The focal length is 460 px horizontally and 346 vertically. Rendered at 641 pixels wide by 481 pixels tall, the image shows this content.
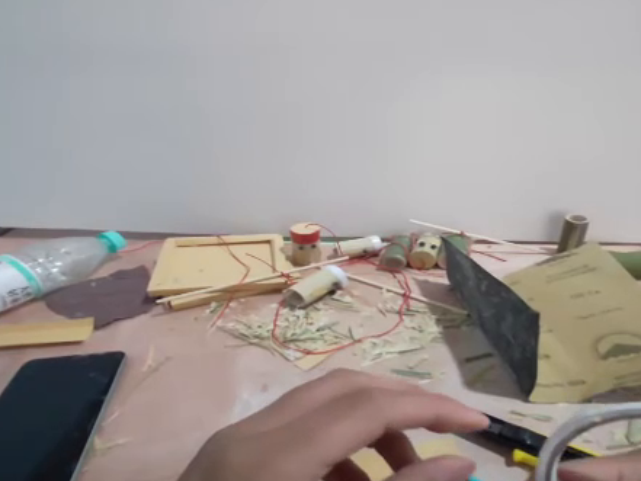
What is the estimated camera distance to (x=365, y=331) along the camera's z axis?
0.402m

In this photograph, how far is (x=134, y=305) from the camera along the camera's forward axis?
1.515 feet

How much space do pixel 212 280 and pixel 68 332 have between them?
0.451 ft

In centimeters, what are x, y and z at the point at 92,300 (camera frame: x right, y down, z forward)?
(-22.6, 8.0, 47.8)

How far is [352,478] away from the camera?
0.624ft

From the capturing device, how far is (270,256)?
1.705 ft

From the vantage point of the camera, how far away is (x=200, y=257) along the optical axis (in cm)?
52.8

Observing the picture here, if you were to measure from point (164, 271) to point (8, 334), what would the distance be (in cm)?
15.1

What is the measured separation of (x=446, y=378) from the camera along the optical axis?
13.40 inches

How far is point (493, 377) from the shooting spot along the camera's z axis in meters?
0.340

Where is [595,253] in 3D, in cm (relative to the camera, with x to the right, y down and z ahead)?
(27.1, 1.7, 43.4)

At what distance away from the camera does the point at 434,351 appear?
37.1 cm

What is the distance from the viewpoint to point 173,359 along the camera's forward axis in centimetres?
37.9

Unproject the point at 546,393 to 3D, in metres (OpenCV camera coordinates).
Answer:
(0.167, 0.148, 0.323)

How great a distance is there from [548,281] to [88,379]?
0.408 m
